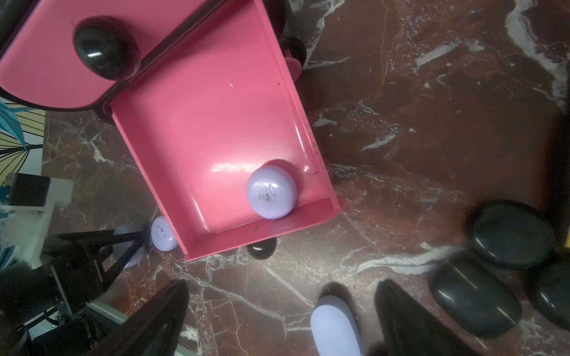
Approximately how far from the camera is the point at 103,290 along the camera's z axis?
0.791 ft

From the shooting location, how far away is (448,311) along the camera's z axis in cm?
16.2

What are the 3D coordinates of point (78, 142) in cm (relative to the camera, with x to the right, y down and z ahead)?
(-41.2, -6.3, 41.0)

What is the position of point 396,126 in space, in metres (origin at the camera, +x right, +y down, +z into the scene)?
(0.114, -0.044, 0.195)

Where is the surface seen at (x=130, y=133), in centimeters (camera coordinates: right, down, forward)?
(-14.9, -3.9, 20.0)

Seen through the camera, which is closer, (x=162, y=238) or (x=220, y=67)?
(x=220, y=67)

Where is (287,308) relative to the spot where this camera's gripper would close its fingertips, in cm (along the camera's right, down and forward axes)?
(0.9, 9.4, 13.8)

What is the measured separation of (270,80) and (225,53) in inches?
1.85

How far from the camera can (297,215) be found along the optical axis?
0.603 ft

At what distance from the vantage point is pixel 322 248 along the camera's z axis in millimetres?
220

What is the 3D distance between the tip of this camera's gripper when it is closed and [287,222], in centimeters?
8.5

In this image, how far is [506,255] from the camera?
149mm

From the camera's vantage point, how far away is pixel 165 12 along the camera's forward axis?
0.123 meters

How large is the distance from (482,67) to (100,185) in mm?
563

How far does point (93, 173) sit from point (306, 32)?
0.449 metres

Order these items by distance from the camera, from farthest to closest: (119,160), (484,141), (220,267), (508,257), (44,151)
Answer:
(44,151) > (119,160) > (220,267) > (484,141) > (508,257)

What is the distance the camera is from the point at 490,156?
0.553ft

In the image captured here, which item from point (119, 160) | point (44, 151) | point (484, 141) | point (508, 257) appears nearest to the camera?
point (508, 257)

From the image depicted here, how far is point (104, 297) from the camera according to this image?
36.6cm

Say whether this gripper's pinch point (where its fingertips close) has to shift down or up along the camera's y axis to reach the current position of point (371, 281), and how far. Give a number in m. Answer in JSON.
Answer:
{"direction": "down", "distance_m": 0.049}

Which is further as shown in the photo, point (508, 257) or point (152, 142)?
point (152, 142)

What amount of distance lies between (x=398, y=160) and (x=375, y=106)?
0.183 ft

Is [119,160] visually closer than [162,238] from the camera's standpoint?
No

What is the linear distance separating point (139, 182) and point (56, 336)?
0.859 feet

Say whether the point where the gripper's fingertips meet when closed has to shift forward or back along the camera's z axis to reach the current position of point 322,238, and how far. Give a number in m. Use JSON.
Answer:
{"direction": "forward", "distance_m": 0.125}

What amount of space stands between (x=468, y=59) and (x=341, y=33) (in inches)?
4.65

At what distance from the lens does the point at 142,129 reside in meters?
0.210
